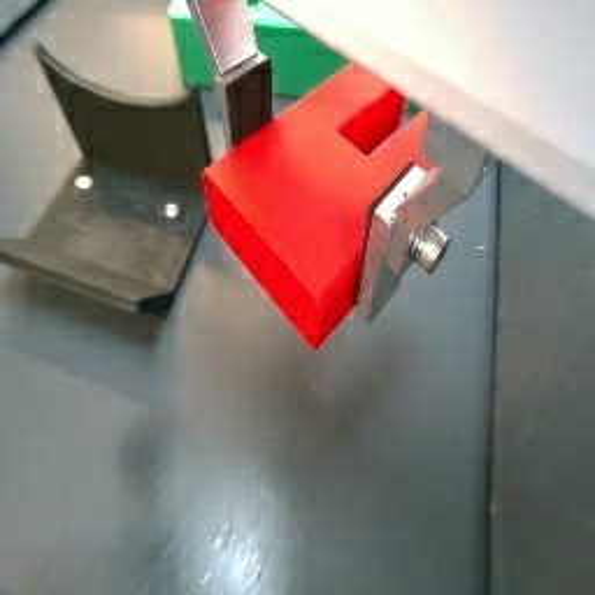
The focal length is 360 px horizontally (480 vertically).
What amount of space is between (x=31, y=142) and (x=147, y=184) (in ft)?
0.413

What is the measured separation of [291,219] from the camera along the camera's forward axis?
0.131 m

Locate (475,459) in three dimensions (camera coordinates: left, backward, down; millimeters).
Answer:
(-103, -201, 68)

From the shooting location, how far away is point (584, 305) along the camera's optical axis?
0.625ft

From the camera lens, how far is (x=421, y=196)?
0.099 meters

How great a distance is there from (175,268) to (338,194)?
148 mm

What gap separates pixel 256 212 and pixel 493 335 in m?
0.179

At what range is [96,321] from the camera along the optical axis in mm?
240

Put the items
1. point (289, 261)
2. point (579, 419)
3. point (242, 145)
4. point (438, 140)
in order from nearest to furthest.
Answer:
point (438, 140)
point (289, 261)
point (242, 145)
point (579, 419)

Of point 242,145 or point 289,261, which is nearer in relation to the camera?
point 289,261

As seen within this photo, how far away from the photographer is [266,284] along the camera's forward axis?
142 millimetres

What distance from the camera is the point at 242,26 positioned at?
0.137 meters

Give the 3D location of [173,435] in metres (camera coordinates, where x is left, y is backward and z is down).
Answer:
(0.068, -0.208, 0.060)

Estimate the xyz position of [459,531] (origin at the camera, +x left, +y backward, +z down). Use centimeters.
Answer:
(-8.7, -18.6, 9.1)

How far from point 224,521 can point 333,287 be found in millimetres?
124

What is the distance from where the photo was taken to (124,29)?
388 millimetres

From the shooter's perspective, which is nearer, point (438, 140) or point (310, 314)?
point (438, 140)

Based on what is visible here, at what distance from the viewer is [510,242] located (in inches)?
9.65

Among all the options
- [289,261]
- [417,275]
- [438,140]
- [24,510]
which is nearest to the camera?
[438,140]

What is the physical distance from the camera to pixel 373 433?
0.680 ft

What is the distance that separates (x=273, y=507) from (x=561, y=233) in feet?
0.687

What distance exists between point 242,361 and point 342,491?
8.2cm

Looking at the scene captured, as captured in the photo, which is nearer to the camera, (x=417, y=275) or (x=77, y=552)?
(x=77, y=552)
